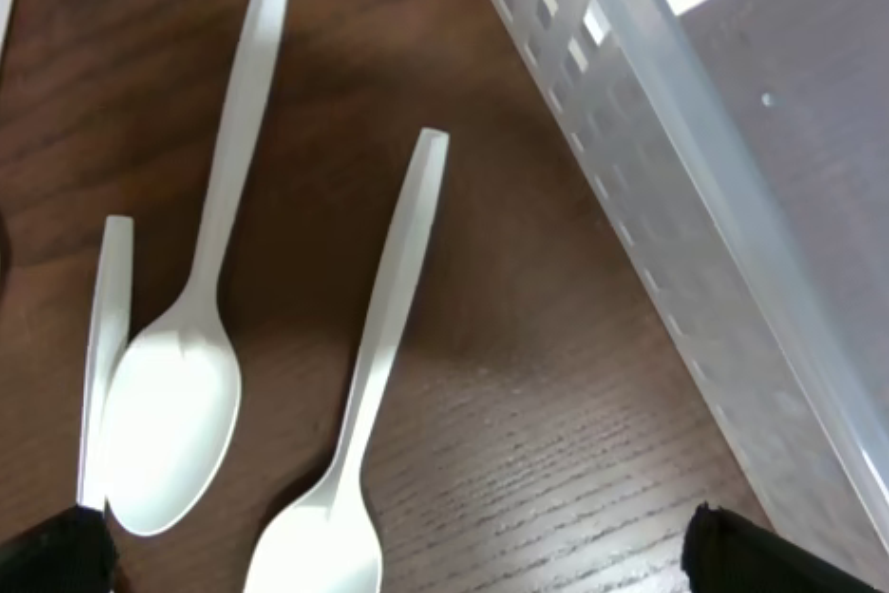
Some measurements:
Operator: How far ahead along the tool axis is the spoon @ (314, 582) from the TCP? Use cm.
Robot: I'd say 5 centimetres.
Operator: if the hand moves 7 centimetres straight ahead, does it still fall short of the white container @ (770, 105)
Robot: yes
Operator: What forward distance along the gripper's axis separates the fingertips from the thin white utensil handle @ (114, 272)? Use cm.
Robot: Approximately 10 centimetres.
Operator: Operator question: how far should I jog the arm left/right and up/down to center on the spoon @ (314, 582)? Use cm.
Robot: 2 centimetres left and 7 centimetres down, then it's aligned.
